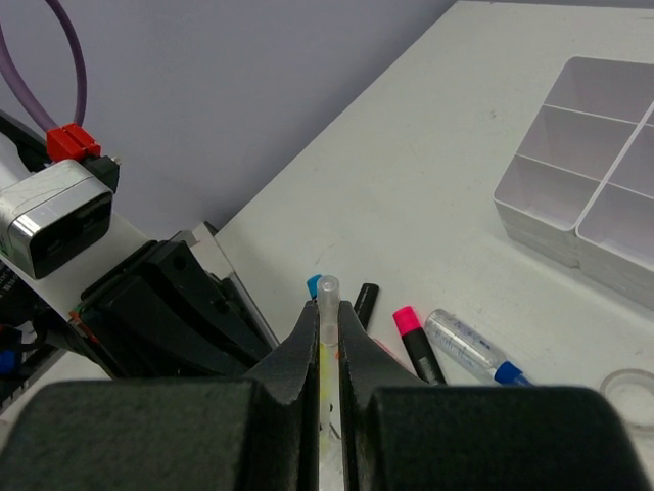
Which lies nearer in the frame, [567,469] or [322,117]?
[567,469]

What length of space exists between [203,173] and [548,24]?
0.651 m

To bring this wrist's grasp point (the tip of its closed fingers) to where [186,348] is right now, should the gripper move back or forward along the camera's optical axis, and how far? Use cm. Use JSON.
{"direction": "forward", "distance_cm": 6.5}

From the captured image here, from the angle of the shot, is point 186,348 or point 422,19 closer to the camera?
point 186,348

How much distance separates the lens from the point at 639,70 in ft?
1.163

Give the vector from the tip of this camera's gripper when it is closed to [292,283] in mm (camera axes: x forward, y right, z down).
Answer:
(465, -63, 31)

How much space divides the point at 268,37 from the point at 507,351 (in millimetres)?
646

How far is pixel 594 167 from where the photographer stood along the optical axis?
0.410 meters

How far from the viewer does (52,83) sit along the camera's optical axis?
59.0 centimetres

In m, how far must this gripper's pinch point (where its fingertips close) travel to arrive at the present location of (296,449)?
0.095

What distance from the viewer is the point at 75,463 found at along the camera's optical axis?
0.100ft

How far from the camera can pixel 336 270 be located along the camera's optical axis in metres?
0.583

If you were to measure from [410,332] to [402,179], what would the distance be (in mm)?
263

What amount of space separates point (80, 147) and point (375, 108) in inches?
25.31

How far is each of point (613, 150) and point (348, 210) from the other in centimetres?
36.0

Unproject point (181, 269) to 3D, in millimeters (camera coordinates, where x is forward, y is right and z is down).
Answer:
(226, -87, 10)

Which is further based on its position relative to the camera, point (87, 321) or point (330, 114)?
point (330, 114)

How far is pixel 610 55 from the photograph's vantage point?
54.2cm

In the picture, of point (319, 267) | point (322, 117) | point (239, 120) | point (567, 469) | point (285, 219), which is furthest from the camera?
point (322, 117)

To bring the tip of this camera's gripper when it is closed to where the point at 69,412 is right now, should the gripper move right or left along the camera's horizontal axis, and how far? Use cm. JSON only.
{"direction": "left", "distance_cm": 2.1}

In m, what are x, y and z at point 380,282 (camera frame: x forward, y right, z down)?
(0.532, 0.060, 0.041)

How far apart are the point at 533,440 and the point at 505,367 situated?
1.251 feet

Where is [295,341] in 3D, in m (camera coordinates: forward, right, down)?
(0.103, -0.010, 0.023)

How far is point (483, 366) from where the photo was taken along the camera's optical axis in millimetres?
386

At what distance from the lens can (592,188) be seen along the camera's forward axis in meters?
0.367

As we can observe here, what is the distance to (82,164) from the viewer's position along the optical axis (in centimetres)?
18.6

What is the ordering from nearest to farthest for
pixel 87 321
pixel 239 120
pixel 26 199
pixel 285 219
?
pixel 26 199 → pixel 87 321 → pixel 285 219 → pixel 239 120
